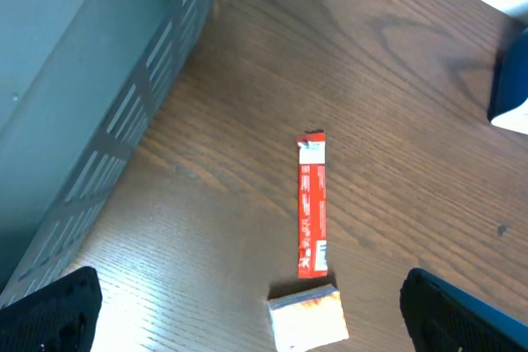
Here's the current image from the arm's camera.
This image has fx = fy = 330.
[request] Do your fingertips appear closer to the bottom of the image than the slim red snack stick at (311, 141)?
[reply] yes
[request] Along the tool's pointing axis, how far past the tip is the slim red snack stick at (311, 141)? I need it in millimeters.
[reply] 268 millimeters
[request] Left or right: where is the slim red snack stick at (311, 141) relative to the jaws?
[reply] right
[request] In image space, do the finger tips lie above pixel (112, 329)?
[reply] yes
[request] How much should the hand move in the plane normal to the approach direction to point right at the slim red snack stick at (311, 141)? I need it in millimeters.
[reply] right: 70 millimeters and down: 57 millimeters
